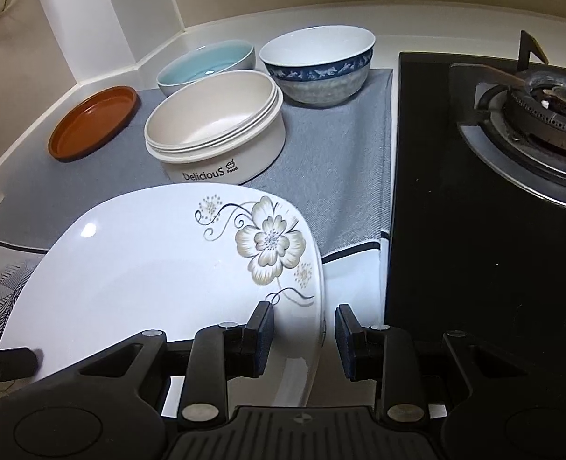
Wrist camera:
Any large white plate in view? Answer yes or no. yes
Find the black gas stove and give the pixel. (555, 118)
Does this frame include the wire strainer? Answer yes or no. no
